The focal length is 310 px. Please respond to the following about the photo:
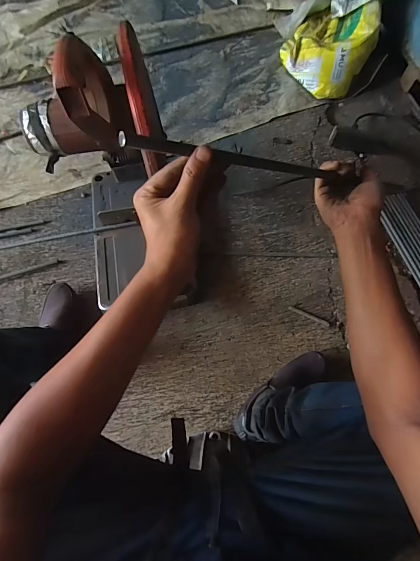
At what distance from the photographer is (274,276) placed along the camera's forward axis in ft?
2.944

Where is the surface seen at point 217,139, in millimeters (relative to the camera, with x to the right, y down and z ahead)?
(27, -493, 1106)

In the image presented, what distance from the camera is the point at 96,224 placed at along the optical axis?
0.907 meters

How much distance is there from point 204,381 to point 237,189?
61.6 centimetres

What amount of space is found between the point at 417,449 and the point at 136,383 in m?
0.639

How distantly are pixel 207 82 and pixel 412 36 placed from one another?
0.775 m

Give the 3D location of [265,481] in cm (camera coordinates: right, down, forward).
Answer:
(7.2, 25.6, 39.7)

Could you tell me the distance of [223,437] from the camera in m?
0.705

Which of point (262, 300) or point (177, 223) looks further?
point (262, 300)

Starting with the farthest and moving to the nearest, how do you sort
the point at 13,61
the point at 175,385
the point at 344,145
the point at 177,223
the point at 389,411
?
1. the point at 13,61
2. the point at 344,145
3. the point at 175,385
4. the point at 389,411
5. the point at 177,223

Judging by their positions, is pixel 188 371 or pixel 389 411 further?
pixel 188 371

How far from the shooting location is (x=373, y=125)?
1165 mm

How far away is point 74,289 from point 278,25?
1.305 m

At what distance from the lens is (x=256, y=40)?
132.2 centimetres

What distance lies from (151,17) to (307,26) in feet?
2.195

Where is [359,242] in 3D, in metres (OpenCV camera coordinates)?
(0.190, -0.047, 0.391)

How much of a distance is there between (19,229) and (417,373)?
3.488 feet

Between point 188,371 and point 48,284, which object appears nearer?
point 188,371

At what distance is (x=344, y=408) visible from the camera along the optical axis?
1.650 ft

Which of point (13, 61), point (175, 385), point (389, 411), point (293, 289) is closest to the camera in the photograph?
point (389, 411)

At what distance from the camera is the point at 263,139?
3.627 ft

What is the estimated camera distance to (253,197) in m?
1.006

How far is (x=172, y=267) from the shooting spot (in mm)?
312
